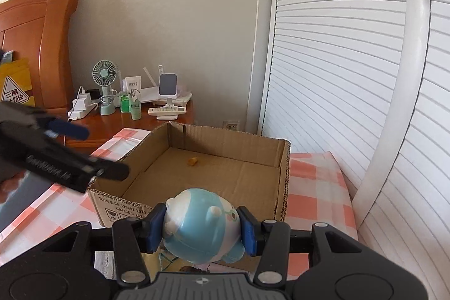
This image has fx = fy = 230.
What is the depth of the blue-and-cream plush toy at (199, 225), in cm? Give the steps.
Actual size ≈ 3.9 cm
Opposite edges: (163, 227), (240, 224)
Size in pixels = sqrt((240 - 163)^2 + (227 - 224)^2) = 77 px
Depth = focal length * actual size / size in pixels = 230 * 3.9 / 77 = 11.6 cm
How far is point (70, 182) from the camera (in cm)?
14.8
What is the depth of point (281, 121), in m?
0.849
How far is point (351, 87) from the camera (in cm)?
42.6
